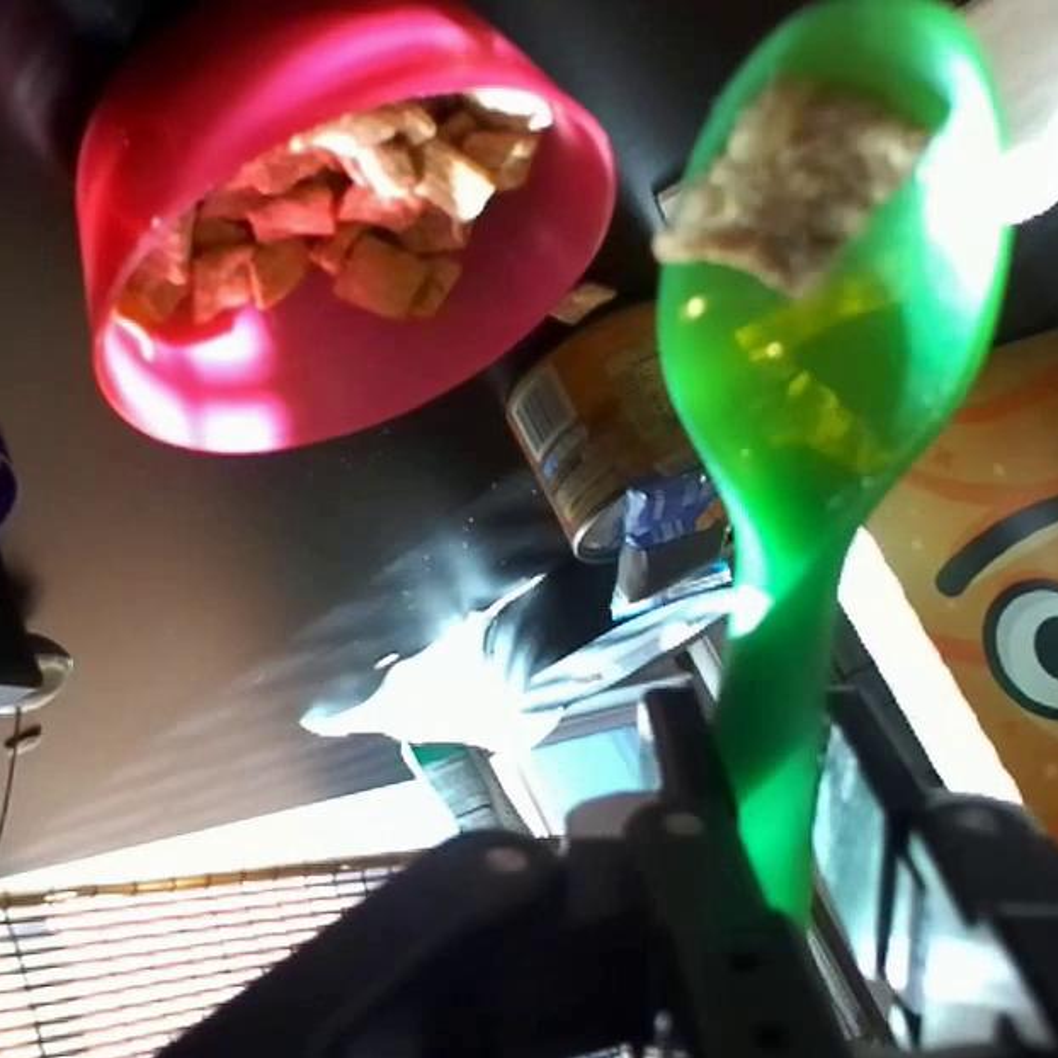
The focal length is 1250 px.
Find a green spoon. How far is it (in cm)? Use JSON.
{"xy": [822, 380], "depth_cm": 13.2}
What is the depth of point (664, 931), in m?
0.105
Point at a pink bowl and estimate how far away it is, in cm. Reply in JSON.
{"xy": [300, 371], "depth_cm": 32.3}
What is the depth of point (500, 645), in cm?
71.5
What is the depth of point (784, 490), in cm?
13.7
